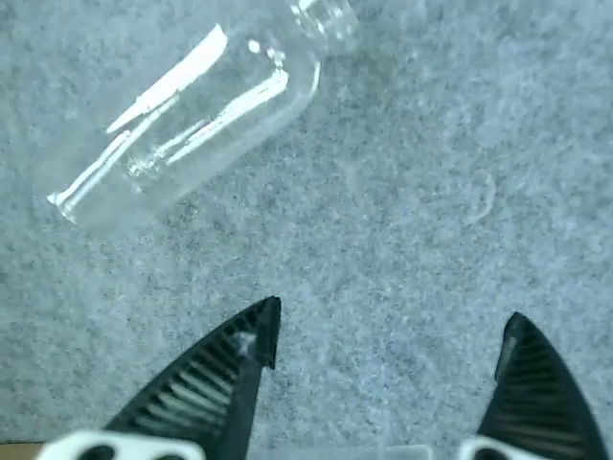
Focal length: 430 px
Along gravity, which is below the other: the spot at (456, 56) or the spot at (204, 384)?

the spot at (456, 56)

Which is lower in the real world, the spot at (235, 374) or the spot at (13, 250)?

the spot at (13, 250)

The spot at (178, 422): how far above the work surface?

9.4 cm

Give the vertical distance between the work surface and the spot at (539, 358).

6.0 cm

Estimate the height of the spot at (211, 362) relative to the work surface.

7.7 cm

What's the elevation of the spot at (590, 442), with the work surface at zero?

8.4 cm

